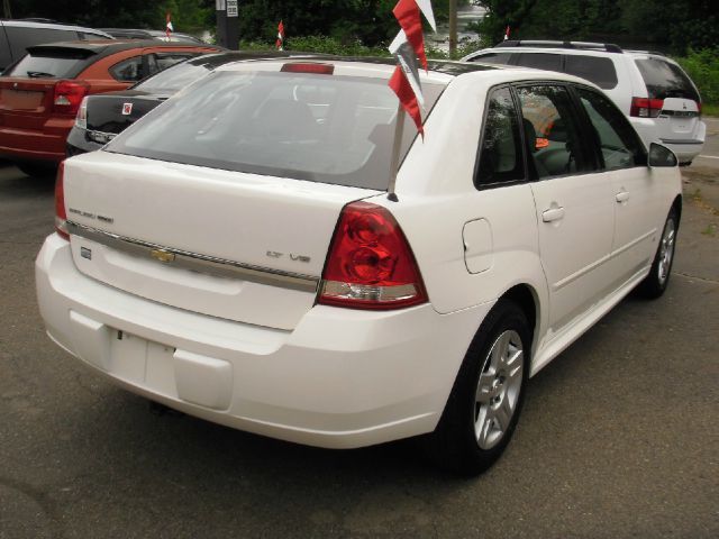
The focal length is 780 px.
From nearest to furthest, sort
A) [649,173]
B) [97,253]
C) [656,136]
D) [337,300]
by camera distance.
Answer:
[337,300] < [97,253] < [649,173] < [656,136]

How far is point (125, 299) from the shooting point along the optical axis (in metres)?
2.90

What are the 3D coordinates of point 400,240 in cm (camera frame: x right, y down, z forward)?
(13, -9, 254)

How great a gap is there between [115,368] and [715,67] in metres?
26.8

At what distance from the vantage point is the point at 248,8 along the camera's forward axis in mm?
33094

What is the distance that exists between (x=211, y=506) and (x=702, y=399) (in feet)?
8.36

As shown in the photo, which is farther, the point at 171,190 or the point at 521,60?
the point at 521,60

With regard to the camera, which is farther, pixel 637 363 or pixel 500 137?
pixel 637 363

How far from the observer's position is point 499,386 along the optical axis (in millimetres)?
3170

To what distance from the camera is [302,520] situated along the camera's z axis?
277cm

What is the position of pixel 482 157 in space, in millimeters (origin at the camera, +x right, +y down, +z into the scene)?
(484, -440, 3057)

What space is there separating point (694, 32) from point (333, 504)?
47342 mm

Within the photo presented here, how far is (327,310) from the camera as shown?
2.52 meters

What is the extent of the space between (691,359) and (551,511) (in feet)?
6.64

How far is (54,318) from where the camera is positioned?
10.1ft

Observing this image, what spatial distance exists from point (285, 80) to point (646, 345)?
2.79 m

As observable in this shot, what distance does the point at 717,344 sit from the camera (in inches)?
187

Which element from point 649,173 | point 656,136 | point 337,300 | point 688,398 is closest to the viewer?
point 337,300

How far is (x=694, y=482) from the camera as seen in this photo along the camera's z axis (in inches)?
124

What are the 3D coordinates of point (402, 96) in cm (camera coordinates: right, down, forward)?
(14, -57, 254)

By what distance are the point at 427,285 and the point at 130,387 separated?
117cm

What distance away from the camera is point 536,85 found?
3693 mm

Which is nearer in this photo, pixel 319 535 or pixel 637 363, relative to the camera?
pixel 319 535
